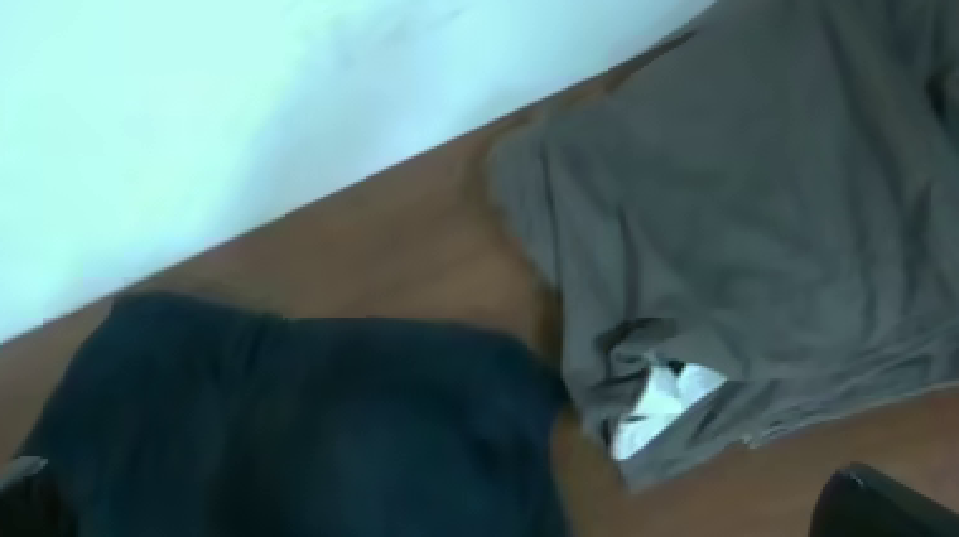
Q: Do I correct left or right to get aligned with the plain grey garment at (808, 220)?
A: Right
Q: How far ahead, along the approach direction, is the plain grey garment at (808, 220) from the gripper fingers?
A: 0.330 m
